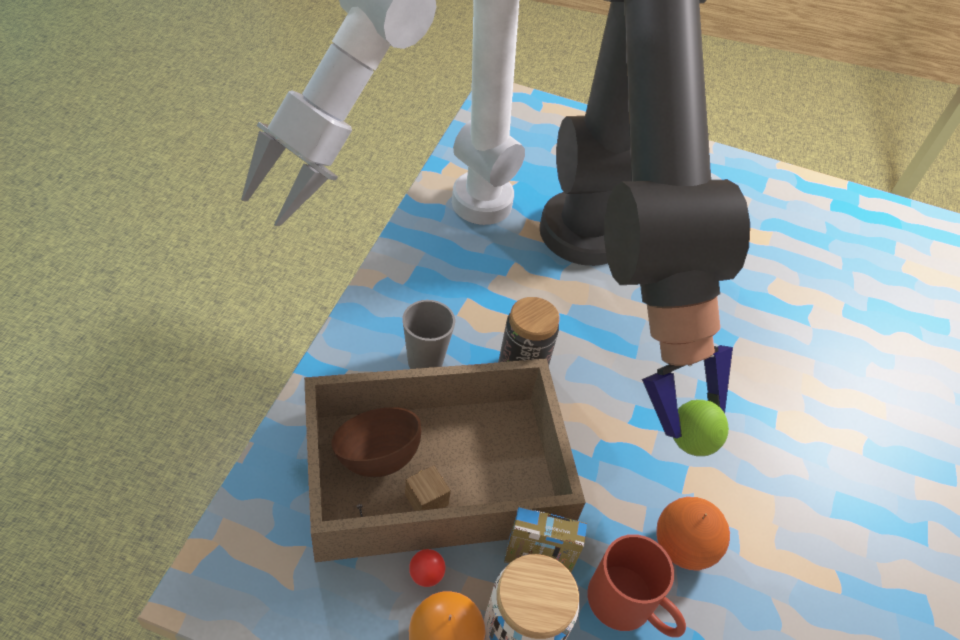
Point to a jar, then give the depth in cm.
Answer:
[530, 331], 98.9 cm

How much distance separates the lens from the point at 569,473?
924mm

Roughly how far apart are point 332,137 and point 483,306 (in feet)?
1.186

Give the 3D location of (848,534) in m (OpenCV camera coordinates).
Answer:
(0.452, 0.263, 0.995)

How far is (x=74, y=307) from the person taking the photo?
81.76 inches

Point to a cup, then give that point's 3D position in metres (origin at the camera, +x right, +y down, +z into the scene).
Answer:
(427,326), at (-0.070, 0.009, 1.076)

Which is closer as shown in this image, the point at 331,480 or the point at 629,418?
the point at 331,480

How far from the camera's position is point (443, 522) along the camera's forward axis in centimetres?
88.0

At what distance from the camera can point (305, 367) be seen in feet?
3.509

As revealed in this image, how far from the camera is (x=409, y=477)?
3.076 ft

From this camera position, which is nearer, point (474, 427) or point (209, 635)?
point (209, 635)

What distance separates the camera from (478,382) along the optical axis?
1.019 meters

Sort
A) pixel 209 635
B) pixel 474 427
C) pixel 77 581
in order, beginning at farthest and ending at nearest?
pixel 77 581, pixel 474 427, pixel 209 635

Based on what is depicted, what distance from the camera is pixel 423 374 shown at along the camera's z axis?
990mm

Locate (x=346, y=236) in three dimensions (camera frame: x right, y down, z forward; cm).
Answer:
(-38.4, -24.0, 233.6)

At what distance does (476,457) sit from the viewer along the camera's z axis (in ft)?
3.303

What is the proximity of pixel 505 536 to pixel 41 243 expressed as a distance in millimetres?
1815

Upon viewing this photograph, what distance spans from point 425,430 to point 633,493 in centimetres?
27.0

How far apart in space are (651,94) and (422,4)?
0.265 metres
